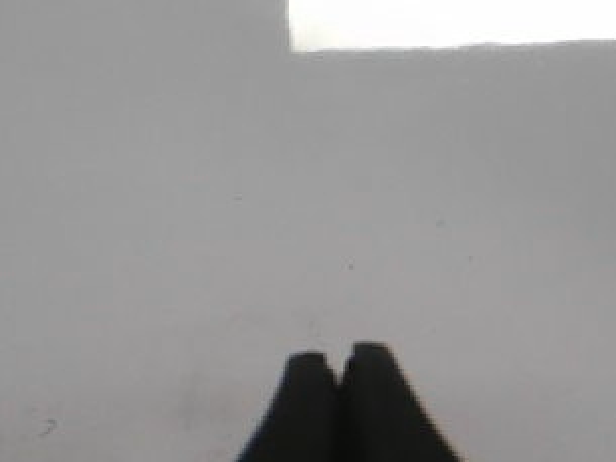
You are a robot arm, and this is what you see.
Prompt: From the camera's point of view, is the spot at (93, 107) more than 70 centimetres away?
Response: Nope

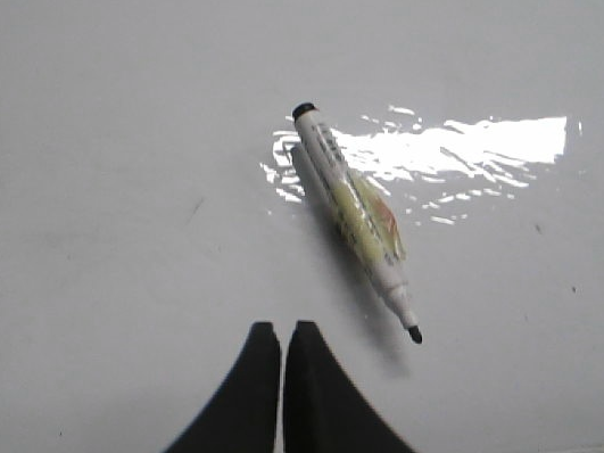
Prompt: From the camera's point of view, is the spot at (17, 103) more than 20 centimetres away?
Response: Yep

